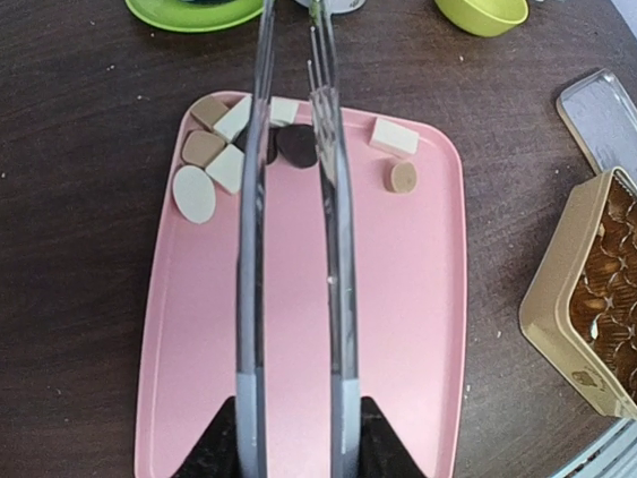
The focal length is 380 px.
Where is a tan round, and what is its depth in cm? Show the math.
Position in the image: (404, 177)
Edges: (400, 194), (406, 160)
Apparent size = √((406 - 400)² + (194 - 160)²) = 35 px
Physical size ≈ 2.6 cm
Distance from the camera = focal length × physical size / apparent size = 380 × 2.6 / 35 = 28.2 cm
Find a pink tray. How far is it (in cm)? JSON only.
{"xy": [399, 308], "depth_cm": 26.0}
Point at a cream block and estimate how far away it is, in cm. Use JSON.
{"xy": [394, 136], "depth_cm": 28.1}
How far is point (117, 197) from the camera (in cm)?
25.5
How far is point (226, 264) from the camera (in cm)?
25.2
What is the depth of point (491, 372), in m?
0.257
